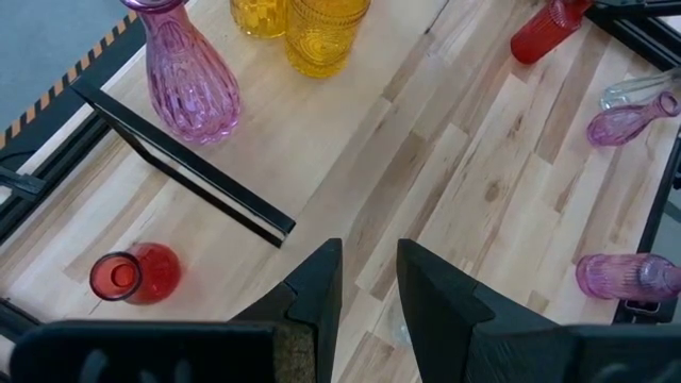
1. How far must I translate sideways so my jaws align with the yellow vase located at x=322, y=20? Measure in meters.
Left: 0.026 meters.
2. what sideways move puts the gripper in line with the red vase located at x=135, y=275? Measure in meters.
Left: 0.200 meters.
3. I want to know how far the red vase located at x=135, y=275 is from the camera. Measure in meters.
0.313 meters.
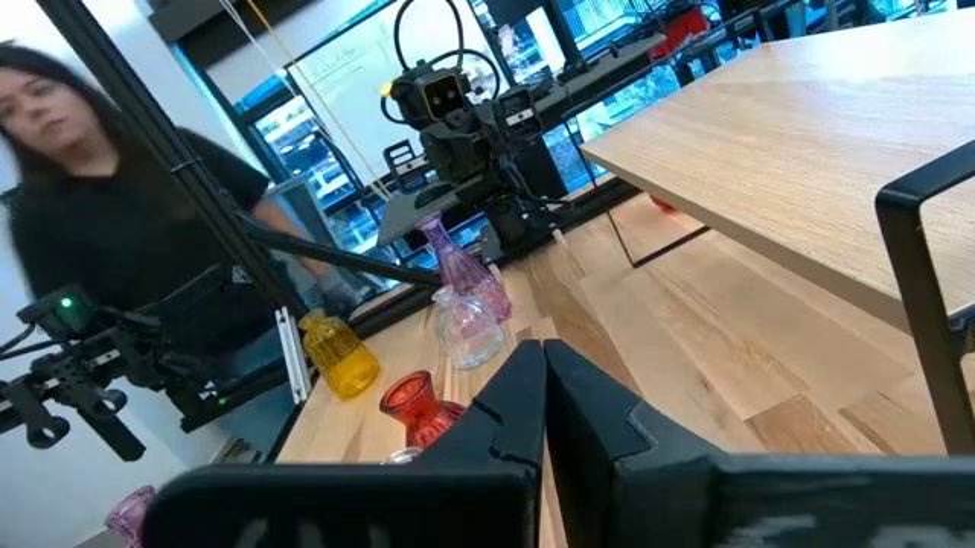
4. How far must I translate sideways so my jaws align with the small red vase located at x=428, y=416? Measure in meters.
Left: 0.054 meters.
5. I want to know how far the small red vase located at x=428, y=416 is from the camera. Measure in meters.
0.311 meters.
